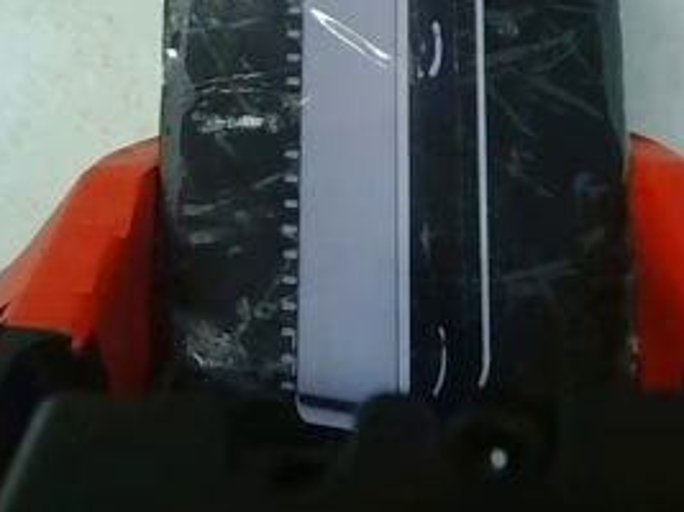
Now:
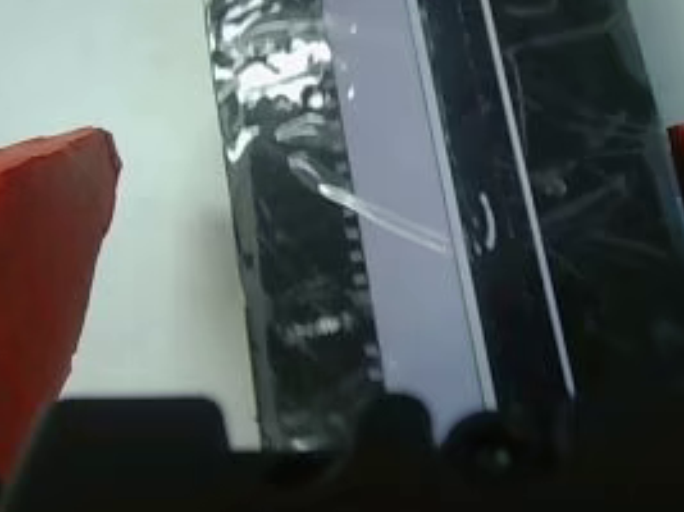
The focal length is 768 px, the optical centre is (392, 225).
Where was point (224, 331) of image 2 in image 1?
hidden
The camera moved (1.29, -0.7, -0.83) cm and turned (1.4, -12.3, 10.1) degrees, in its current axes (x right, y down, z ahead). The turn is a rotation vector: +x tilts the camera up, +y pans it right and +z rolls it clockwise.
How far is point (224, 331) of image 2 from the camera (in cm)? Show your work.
Same point in image 1: hidden, so can't triangulate
Estimated depth: about 12.5 cm
